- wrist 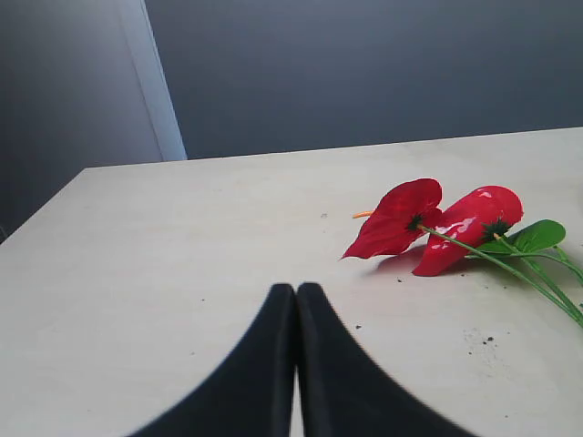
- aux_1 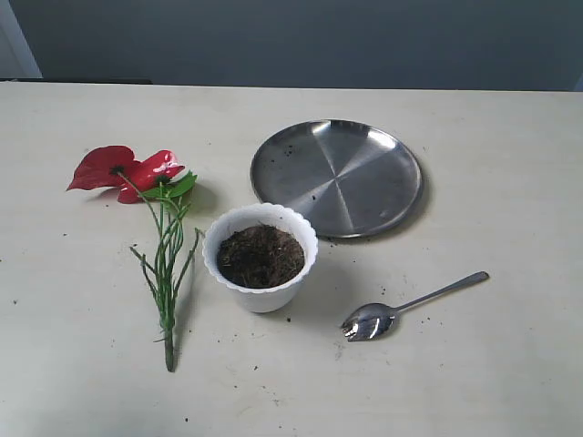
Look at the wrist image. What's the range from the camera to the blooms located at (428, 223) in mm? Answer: 424 mm
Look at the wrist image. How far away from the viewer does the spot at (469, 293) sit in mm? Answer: 395 mm
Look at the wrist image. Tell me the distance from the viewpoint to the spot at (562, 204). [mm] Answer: 509 mm
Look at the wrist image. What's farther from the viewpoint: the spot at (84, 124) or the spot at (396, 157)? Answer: The spot at (84, 124)
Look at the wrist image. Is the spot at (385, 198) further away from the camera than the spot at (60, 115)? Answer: No
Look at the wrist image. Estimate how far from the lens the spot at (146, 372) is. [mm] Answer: 361 mm
